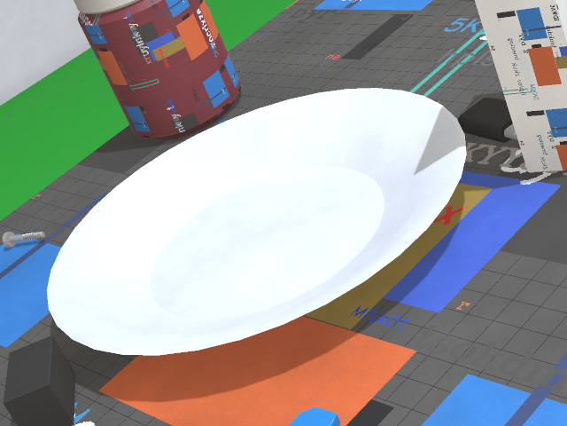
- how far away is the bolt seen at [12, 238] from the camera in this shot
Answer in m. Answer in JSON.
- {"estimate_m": 0.701}
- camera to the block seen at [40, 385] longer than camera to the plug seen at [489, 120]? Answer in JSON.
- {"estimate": false}
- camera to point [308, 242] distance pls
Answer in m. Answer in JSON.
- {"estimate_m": 0.572}
